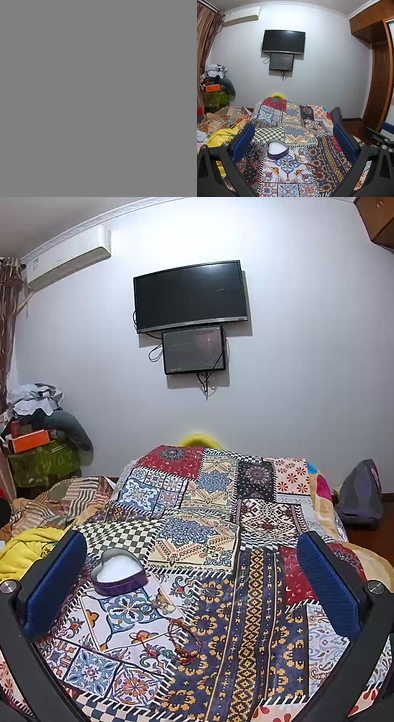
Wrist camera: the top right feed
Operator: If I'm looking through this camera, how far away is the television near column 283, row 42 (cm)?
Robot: Estimated at 134.4 cm.
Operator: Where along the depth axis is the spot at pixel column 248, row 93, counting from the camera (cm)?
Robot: Its depth is about 158.1 cm.
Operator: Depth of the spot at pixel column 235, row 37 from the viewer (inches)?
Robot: It's roughly 49.7 in from the lens.
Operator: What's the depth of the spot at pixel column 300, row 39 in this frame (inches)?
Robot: Close to 53.1 in.
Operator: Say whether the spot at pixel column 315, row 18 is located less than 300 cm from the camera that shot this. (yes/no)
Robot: Yes.
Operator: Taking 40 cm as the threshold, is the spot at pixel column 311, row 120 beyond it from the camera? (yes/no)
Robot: Yes.
